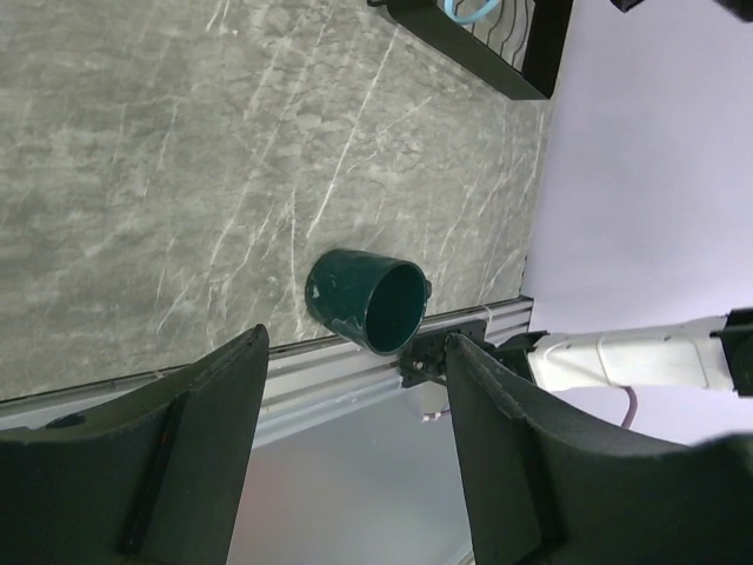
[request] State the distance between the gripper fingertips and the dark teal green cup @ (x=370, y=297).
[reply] Looks like 24.1 cm.
